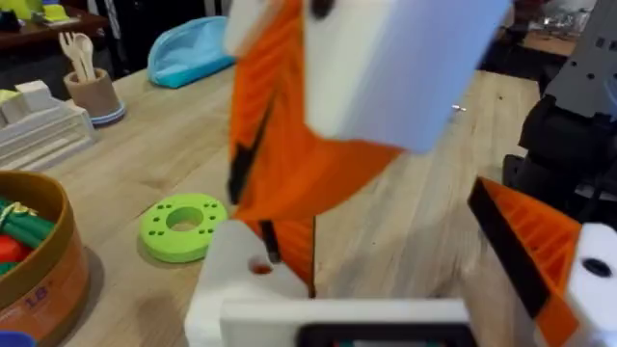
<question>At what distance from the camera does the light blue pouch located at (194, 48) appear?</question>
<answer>68.3 centimetres</answer>
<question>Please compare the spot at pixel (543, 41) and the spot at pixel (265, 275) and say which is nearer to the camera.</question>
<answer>the spot at pixel (265, 275)</answer>
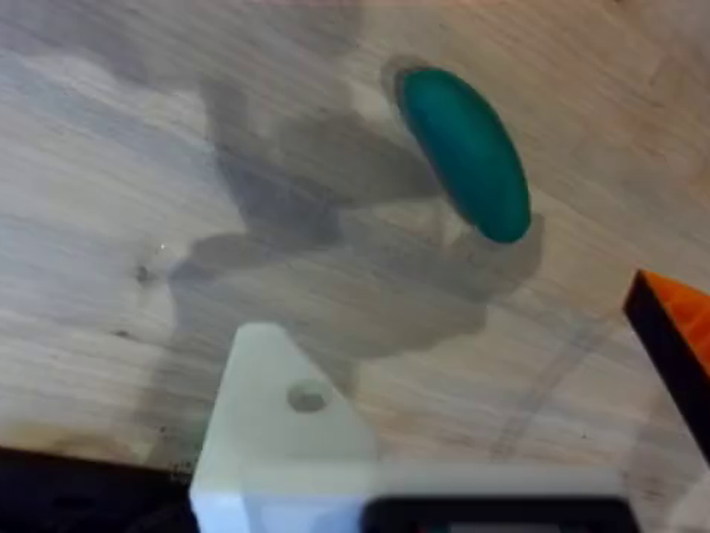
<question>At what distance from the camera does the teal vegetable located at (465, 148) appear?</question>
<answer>22.1 centimetres</answer>
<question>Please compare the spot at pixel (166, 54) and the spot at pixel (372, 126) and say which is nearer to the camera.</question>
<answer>the spot at pixel (166, 54)</answer>
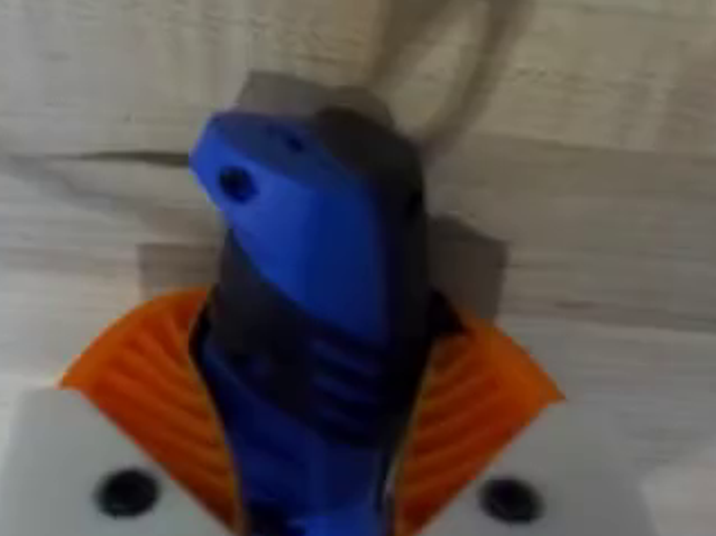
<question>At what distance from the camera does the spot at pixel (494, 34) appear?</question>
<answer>16.5 centimetres</answer>
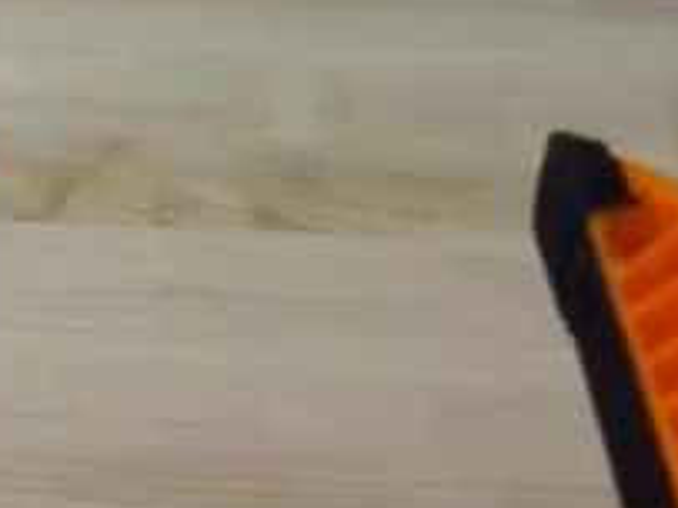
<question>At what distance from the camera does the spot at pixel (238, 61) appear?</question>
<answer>46.3 centimetres</answer>
